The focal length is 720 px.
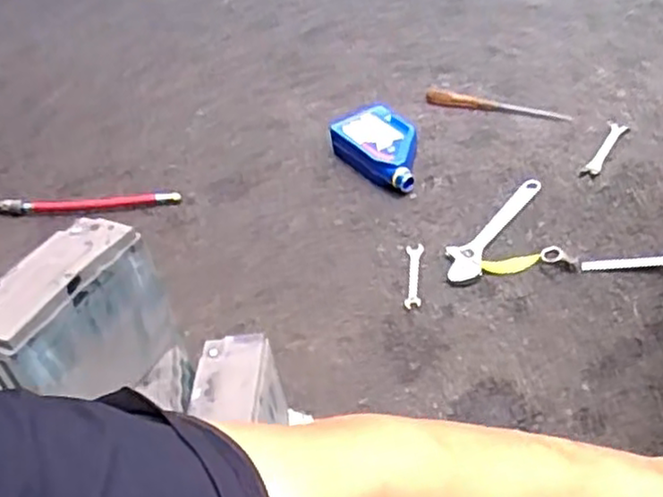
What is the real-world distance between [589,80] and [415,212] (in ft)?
1.796

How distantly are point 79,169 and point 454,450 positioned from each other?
4.166 feet

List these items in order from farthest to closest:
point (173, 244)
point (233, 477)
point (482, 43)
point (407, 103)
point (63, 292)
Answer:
1. point (482, 43)
2. point (407, 103)
3. point (173, 244)
4. point (63, 292)
5. point (233, 477)

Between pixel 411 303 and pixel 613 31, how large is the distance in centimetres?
100.2

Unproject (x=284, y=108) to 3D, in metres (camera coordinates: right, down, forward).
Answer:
(-0.097, -0.299, 1.571)

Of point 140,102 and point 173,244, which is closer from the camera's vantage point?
point 173,244

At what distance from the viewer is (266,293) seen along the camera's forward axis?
1.143 meters

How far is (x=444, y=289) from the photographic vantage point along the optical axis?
1.109 metres

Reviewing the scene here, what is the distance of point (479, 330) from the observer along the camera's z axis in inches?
40.93

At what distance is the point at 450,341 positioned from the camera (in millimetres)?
1028

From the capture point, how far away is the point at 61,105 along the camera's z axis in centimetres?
166.6

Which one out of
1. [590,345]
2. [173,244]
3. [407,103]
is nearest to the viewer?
[590,345]

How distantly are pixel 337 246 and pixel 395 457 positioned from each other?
2.854 feet

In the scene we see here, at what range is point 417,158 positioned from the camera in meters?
1.351

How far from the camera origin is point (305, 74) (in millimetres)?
1658

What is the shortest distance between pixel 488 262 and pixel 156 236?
572 millimetres

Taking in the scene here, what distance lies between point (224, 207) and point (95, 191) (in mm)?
247

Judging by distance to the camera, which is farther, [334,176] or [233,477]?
[334,176]

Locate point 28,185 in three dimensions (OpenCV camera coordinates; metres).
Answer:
(-0.553, -0.115, 1.402)

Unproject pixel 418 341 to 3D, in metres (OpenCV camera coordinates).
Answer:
(0.128, 0.137, 1.040)

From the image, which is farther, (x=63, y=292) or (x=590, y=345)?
(x=590, y=345)

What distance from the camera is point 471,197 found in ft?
4.153

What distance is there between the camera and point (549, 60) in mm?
1584
